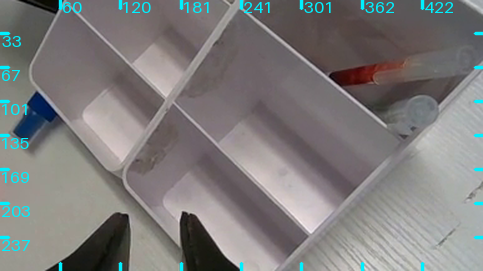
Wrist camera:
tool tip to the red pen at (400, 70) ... 138 millimetres
